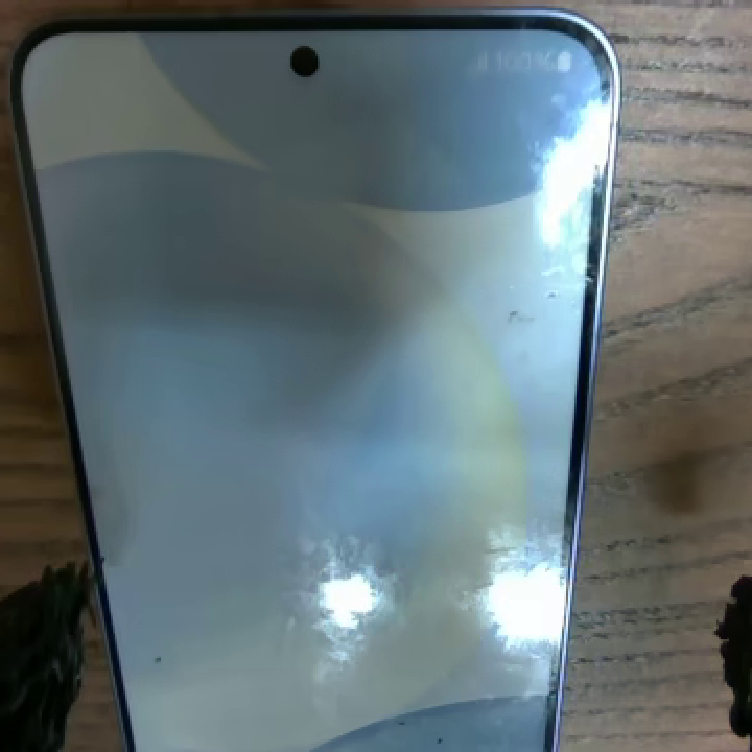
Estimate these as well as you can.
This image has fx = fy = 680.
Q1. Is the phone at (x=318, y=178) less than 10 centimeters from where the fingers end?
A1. yep

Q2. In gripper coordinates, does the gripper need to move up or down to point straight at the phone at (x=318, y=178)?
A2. up

